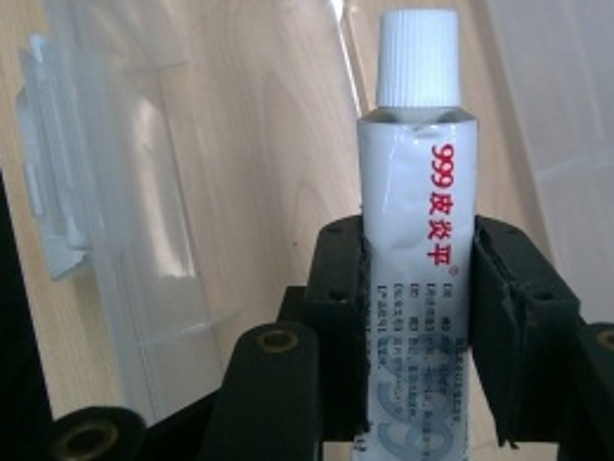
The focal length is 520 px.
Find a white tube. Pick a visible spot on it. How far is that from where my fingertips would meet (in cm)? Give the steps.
Where the fingertips would meet: pixel (412, 256), depth ≈ 11.2 cm
White tube: pixel (416, 133), depth ≈ 8.7 cm
Forward = object depth − fingertip depth = 8.7 − 11.2 = -2.5 cm
Right of the fingertips ≈ -0.1 cm
Down from the fingertips ≈ -2.2 cm
Straight-line distance = √(forward² + right² + down²) = √((-2.5)² + (-0.1)² + (-2.2)²) = 3.3 cm
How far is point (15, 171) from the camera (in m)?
0.227
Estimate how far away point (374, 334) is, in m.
0.095
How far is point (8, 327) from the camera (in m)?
0.248
